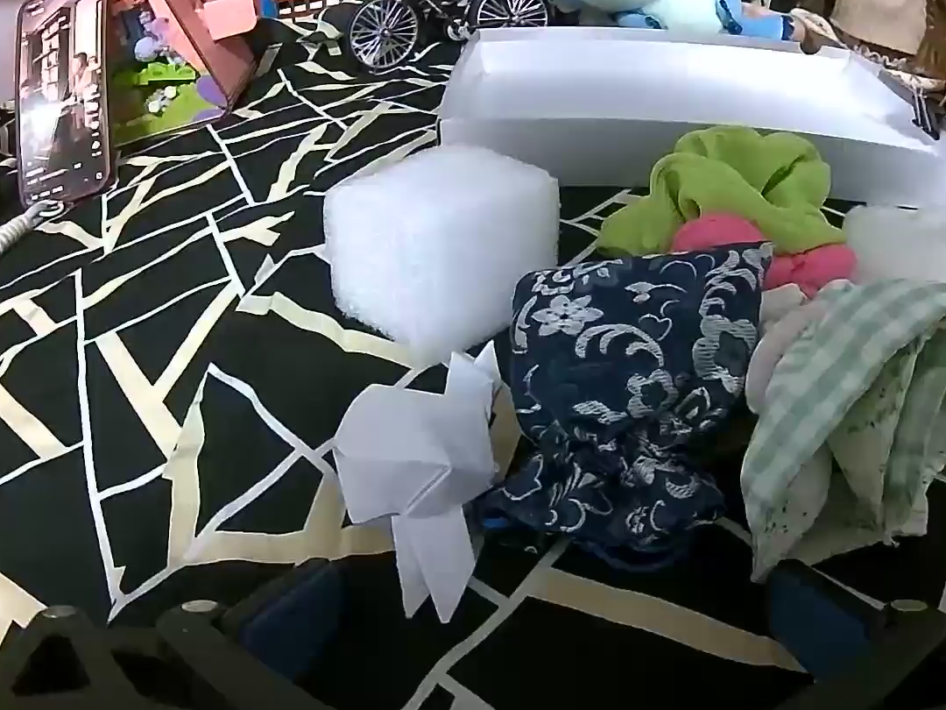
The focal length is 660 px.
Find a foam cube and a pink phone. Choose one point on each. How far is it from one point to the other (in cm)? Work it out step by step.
Foam cube: at (432, 238), depth ≈ 18.3 cm
Pink phone: at (62, 96), depth ≈ 31.3 cm
Gap across the image ≈ 34.5 cm
Depth gap = 31.3 - 18.3 = 13.0 cm
Straight-line distance = √(gap across the image² + depth gap²) = √(34.5² + 13.0²) = 36.9 cm
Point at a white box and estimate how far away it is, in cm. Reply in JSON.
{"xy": [646, 88], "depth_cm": 40.6}
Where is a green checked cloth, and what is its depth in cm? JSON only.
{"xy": [909, 377], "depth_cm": 11.9}
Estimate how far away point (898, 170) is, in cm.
28.2
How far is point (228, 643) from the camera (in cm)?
7.6
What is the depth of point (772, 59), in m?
0.44
